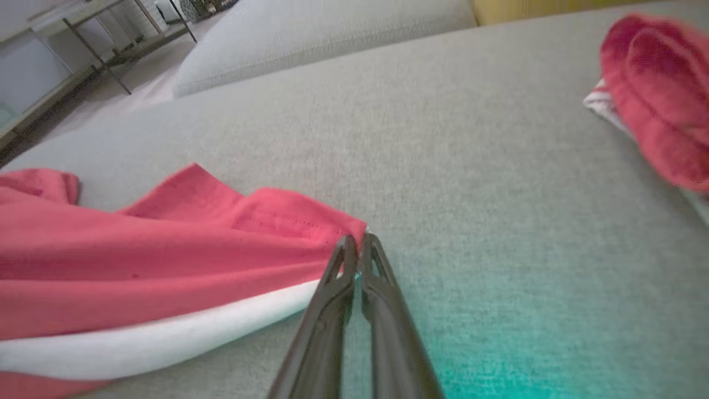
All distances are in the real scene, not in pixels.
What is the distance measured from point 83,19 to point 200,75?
1.752 metres

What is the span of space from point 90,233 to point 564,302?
0.196 metres

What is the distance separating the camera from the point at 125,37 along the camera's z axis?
8.070ft

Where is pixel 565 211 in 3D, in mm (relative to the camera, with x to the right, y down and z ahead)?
(83, -4, 106)

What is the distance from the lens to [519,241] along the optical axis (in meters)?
0.103

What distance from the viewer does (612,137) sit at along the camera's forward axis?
12.1 cm

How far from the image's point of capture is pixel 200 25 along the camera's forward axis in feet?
7.764

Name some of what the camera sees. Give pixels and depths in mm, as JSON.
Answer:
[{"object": "leg hem", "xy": [310, 224], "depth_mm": 122}]

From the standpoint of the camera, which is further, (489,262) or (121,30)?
(121,30)

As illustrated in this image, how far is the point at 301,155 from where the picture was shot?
0.539ft

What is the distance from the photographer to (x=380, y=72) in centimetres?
21.2

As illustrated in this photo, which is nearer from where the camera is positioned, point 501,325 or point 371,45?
point 501,325

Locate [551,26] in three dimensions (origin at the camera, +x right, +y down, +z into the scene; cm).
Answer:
(15.8, -15.7, 21.1)

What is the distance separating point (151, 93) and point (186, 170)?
75.03 inches

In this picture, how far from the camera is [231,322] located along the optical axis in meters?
0.105

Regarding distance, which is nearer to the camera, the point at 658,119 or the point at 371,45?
the point at 658,119

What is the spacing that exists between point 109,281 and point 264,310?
75mm

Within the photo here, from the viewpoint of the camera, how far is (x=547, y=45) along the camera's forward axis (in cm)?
18.7
